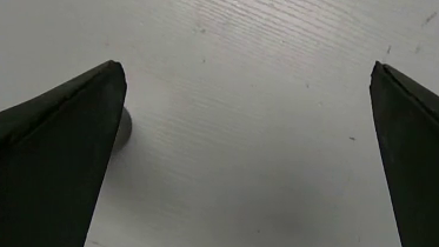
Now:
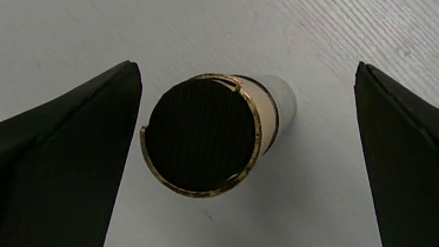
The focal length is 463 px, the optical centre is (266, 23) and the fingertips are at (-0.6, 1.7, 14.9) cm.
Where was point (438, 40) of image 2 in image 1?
[223, 10]
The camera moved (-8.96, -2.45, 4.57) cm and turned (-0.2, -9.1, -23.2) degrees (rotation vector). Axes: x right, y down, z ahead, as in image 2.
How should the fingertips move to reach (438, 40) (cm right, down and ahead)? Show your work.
Same point in image 1: (223, 10)
Lens distortion: small
With the camera's turn undone = (223, 10) rotated by (0.2, 9.1, 23.2) degrees = (304, 7)
Shift in x = 304 - 438 = -134 px
Pixels from centre = 304 - 266 = 38 px
Depth = (focal length * move right - pixels from centre * move ahead) / shift = (463 * (-8.96) - 38 * 4.57) / (-134) = (-4148.48 - 173.66) / (-134) = -4322.14 / (-134) = 32.3 cm
Right of the camera = (x - centre x) * depth / focal length = (438 - 266) * 32.3 / 463 = 12.0 cm
Down from the camera = (y - centre y) * depth / focal length = (40 - 23) * 32.3 / 463 = 1.2 cm
From the fingertips = (right, down, depth) - fingertips = (12.0, 1.2, 32.3) - (-0.6, 1.7, 14.9) = (12.6, -0.5, 17.4) cm
Would closing now pinch that exact spot? no
